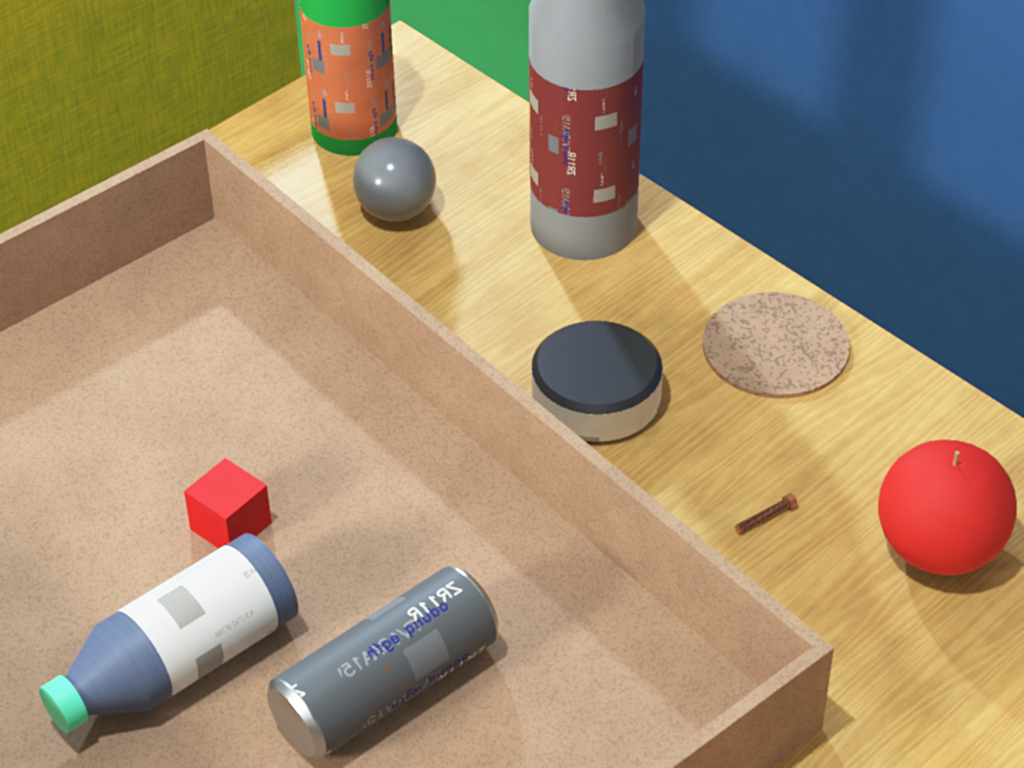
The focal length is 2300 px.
In this image, is the bottle at <175, 634> over 56 cm away from the camera? Format: JSON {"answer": true}
What's the camera's distance to the can at <382, 662> (cm)? No need to be exact. Format: JSON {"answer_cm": 130}
Is the point at <607, 232> located more distant from the camera compared to the point at <524, 50>? Format: JSON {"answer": false}
quick check: the point at <962, 217> or the point at <595, 582> closer to cam? Format: JSON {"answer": "point at <595, 582>"}
